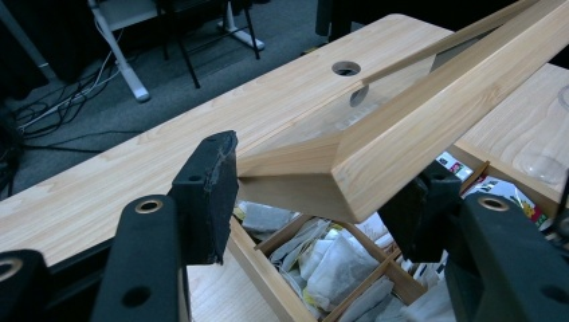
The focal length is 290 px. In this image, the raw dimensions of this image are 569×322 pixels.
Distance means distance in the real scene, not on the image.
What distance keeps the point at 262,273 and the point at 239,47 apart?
77.40 inches

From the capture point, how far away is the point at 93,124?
1484mm

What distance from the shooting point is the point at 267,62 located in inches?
71.27

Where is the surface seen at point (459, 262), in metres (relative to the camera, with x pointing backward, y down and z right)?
(-0.075, 0.026, 0.046)

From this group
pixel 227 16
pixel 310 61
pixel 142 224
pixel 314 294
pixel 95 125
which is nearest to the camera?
pixel 142 224

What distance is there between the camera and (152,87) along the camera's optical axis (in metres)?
1.686

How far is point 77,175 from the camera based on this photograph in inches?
14.77

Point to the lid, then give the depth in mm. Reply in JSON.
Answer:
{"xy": [416, 128], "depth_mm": 75}

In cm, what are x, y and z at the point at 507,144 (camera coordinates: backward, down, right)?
(-37.5, -2.1, 29.3)

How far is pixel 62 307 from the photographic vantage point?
0.062 metres

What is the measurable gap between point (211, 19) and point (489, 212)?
2457mm

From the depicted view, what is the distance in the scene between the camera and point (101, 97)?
164.8cm

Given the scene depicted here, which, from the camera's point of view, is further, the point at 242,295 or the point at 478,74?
the point at 242,295

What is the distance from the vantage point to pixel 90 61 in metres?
1.899

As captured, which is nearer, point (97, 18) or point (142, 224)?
point (142, 224)

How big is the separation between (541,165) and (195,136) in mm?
443

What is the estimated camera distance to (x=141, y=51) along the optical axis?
78.18 inches

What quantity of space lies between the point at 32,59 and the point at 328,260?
2250 mm
